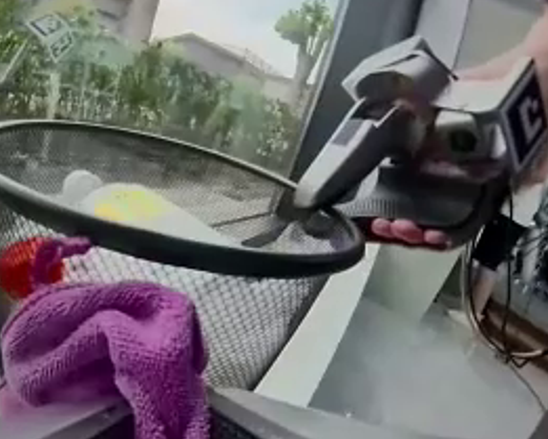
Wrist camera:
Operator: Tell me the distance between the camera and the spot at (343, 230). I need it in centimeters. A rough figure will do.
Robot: 21 cm
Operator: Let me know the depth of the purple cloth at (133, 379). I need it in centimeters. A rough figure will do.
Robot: 7 cm
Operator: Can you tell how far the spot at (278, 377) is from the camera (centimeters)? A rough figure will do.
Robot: 43 cm
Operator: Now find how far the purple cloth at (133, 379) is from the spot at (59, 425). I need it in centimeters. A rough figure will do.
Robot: 2 cm
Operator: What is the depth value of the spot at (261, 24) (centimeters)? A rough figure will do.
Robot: 64 cm
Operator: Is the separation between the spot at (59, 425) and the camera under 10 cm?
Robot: yes
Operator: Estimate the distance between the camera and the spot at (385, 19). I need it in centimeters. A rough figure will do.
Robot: 105 cm
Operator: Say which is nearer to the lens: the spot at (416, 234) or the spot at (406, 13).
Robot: the spot at (416, 234)
